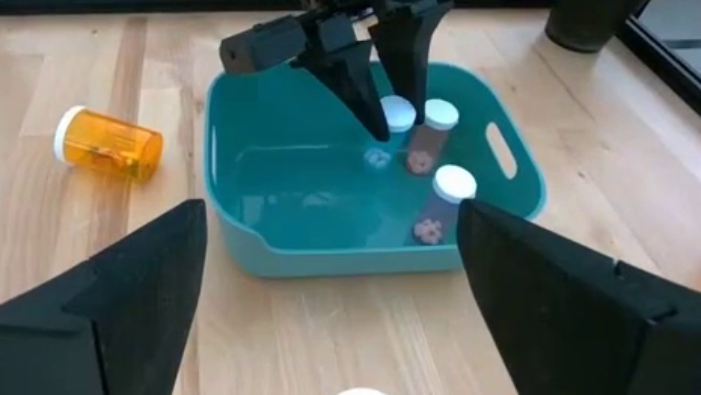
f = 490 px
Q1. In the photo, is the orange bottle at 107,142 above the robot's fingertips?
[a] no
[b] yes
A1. [b] yes

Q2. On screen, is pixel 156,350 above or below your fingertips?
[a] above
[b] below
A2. [b] below

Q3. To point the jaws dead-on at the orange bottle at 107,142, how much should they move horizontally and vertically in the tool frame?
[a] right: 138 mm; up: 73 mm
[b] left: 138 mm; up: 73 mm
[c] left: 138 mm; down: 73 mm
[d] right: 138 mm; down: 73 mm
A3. [c] left: 138 mm; down: 73 mm

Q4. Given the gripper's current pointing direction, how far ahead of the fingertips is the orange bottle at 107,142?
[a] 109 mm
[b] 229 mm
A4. [b] 229 mm

